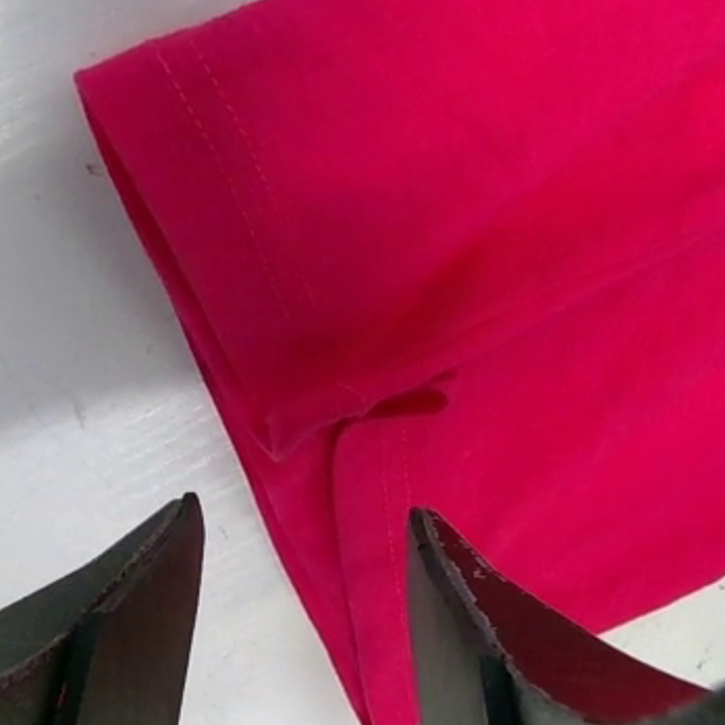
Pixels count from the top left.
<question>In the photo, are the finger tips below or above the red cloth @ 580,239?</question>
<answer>below</answer>
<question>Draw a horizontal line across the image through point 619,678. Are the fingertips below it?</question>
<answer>no</answer>
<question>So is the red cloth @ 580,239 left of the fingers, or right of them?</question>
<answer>right</answer>
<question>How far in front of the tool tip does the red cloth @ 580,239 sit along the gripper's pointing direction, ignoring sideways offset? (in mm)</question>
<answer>74</answer>
